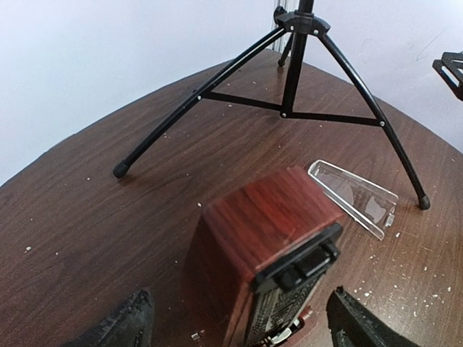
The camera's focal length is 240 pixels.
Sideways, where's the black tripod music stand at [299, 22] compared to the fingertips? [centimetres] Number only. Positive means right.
+7.1
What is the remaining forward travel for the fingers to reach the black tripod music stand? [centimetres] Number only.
25.0
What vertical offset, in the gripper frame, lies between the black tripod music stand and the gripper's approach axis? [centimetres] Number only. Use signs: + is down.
-16.0
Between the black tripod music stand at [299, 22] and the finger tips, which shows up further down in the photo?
the finger tips
